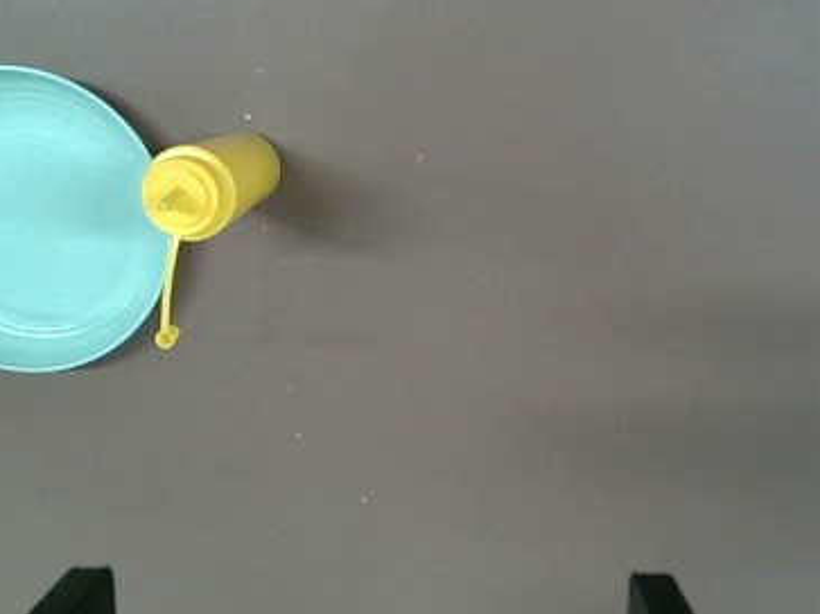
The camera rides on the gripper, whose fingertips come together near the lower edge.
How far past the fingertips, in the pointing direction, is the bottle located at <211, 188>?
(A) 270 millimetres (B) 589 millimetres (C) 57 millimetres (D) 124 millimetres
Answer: A
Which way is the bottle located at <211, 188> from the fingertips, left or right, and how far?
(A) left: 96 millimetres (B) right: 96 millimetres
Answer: A
